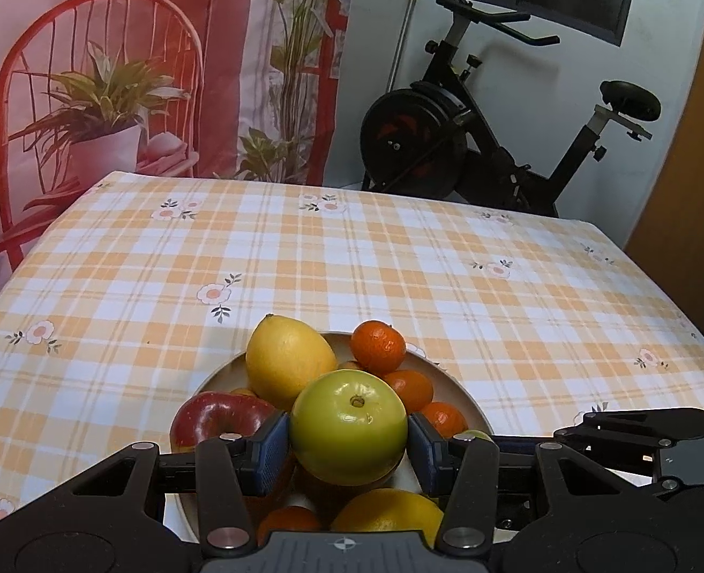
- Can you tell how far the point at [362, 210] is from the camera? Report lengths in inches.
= 20.9
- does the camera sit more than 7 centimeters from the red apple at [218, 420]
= Yes
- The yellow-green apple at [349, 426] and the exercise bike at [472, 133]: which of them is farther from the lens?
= exercise bike
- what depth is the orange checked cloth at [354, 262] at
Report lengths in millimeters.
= 421
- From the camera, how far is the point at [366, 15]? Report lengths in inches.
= 54.0
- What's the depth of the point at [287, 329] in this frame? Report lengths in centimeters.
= 23.9
